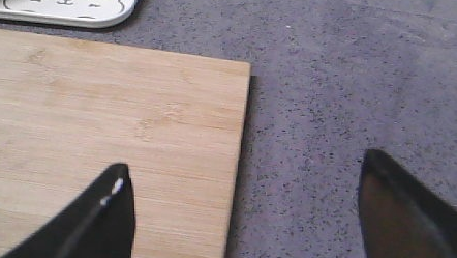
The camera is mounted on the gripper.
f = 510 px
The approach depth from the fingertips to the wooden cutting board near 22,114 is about 0.225m.
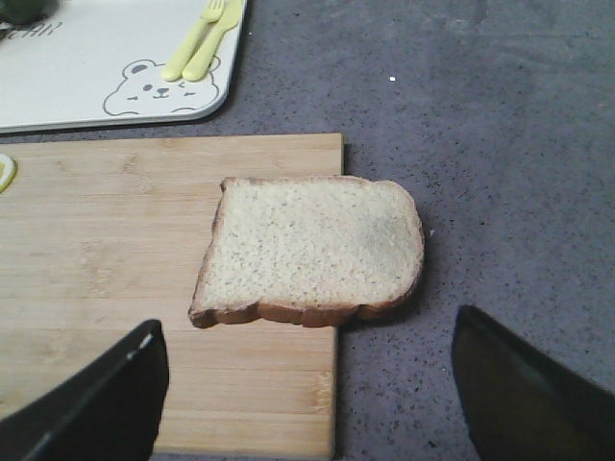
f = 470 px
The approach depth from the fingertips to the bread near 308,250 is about 0.175m.
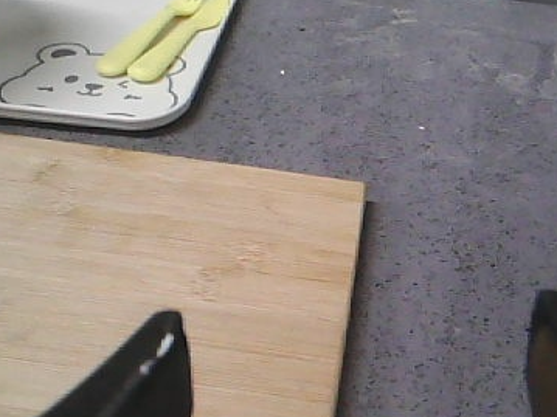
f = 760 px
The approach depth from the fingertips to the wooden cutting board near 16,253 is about 0.227m.
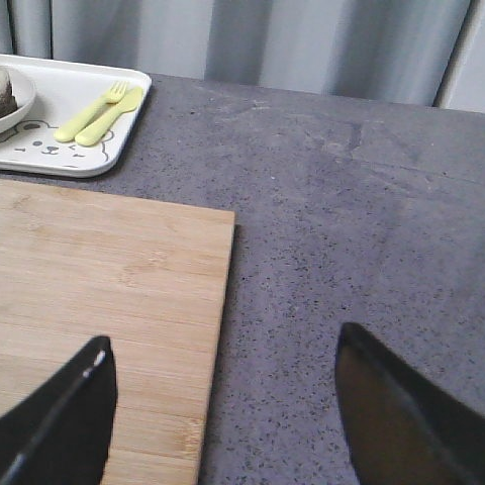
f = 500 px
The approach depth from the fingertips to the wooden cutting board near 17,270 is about 0.214m.
